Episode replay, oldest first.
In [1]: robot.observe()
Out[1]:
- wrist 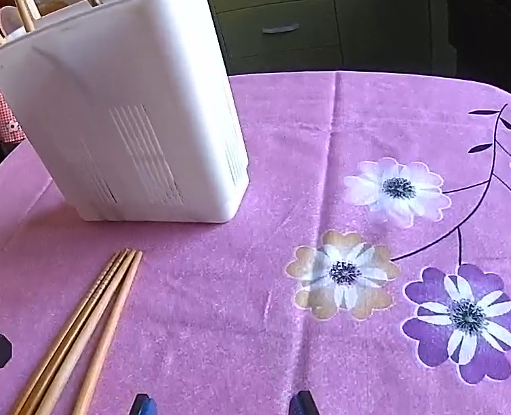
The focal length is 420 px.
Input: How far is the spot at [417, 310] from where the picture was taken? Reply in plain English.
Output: In this image, the depth of the spot at [417, 310] is roughly 202 mm.
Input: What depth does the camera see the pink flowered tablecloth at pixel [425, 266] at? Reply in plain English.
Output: The pink flowered tablecloth at pixel [425, 266] lies at roughly 223 mm from the camera.
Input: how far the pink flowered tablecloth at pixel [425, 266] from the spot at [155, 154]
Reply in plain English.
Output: The pink flowered tablecloth at pixel [425, 266] and the spot at [155, 154] sit about 169 mm from each other.
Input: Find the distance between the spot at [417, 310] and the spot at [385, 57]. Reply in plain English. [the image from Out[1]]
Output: From the spot at [417, 310] to the spot at [385, 57] it is 1736 mm.
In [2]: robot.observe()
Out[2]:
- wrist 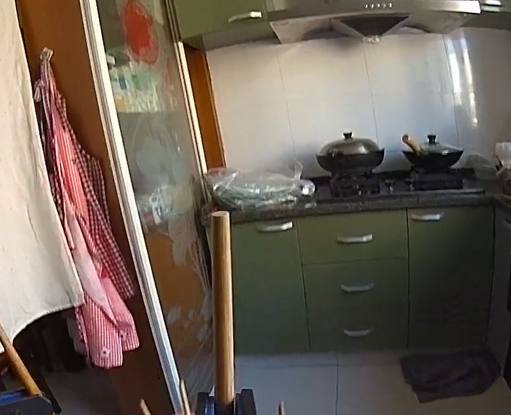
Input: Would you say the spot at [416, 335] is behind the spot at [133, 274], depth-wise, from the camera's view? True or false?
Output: true
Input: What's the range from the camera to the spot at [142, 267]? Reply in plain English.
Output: The estimated depth of the spot at [142, 267] from the camera is 1279 mm.
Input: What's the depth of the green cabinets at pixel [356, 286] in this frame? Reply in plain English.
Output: The distance between the camera and the green cabinets at pixel [356, 286] comes out to 1783 mm.
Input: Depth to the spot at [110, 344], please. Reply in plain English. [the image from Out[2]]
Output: The estimated depth of the spot at [110, 344] from the camera is 1249 mm.
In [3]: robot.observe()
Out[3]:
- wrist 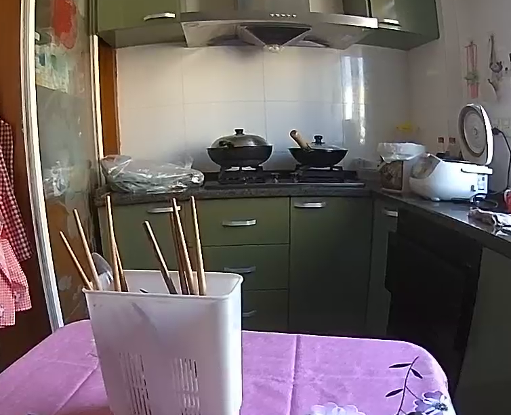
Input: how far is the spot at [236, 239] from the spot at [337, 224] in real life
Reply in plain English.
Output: The Euclidean distance from the spot at [337, 224] to the spot at [236, 239] measures 473 mm.
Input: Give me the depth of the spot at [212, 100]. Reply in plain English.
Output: The spot at [212, 100] appears at a camera distance of 2334 mm.
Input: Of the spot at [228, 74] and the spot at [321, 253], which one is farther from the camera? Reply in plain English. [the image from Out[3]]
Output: Of the spot at [321, 253] and the spot at [228, 74], the more remote from the camera is the spot at [228, 74].
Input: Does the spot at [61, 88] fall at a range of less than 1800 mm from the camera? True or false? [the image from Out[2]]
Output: true
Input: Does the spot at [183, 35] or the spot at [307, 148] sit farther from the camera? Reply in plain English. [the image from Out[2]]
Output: Measured from the camera, the farther of the spot at [183, 35] and the spot at [307, 148] is the spot at [307, 148].
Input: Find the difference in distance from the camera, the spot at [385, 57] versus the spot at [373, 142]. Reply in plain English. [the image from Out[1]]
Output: The additional distance from the camera to the spot at [385, 57], beyond the spot at [373, 142], is 1376 mm.
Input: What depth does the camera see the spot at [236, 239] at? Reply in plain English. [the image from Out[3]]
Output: The z-distance from the camera to the spot at [236, 239] is 1908 mm.
